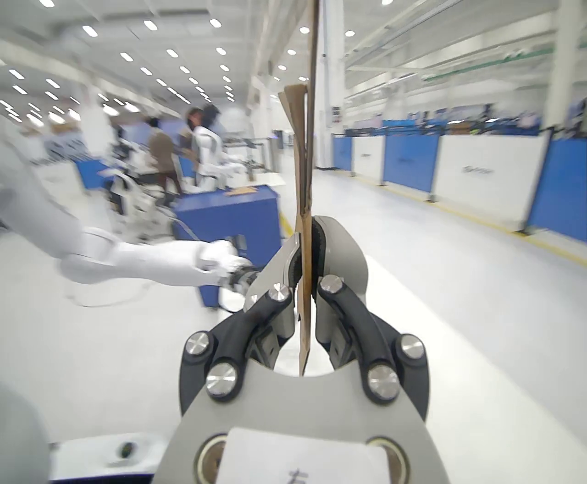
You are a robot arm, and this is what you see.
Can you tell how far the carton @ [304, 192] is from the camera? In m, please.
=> approximately 0.10 m
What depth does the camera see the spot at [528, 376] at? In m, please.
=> approximately 1.08 m
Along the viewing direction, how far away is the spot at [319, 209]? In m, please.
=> approximately 3.86 m
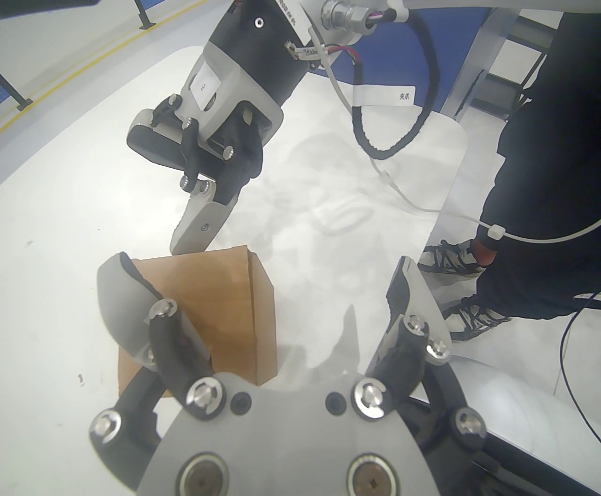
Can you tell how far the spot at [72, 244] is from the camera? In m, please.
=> approximately 0.26 m
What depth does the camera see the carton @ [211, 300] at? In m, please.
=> approximately 0.12 m
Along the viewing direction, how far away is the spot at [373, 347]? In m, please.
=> approximately 0.19 m
